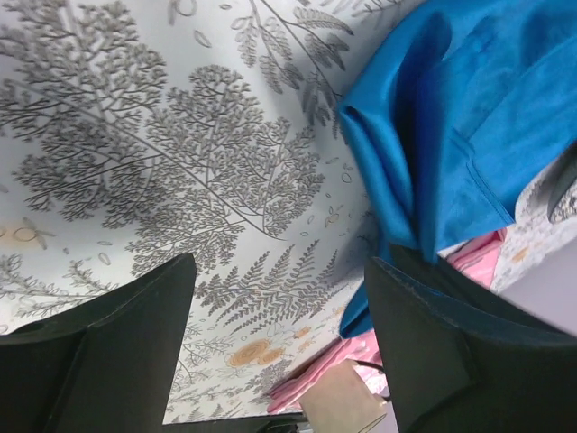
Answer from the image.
What distance is the surface at (550, 77) from the camera at?
Answer:
0.229 m
What distance is the surface at (34, 305) from the camera at?
Answer:
0.153 m
What distance is the surface at (118, 146) from the camera at?
Answer:
0.121 m
What distance is the surface at (241, 65) from the camera at?
Answer:
0.122 m
What distance is the surface at (324, 248) from the camera at?
Answer:
0.243 m
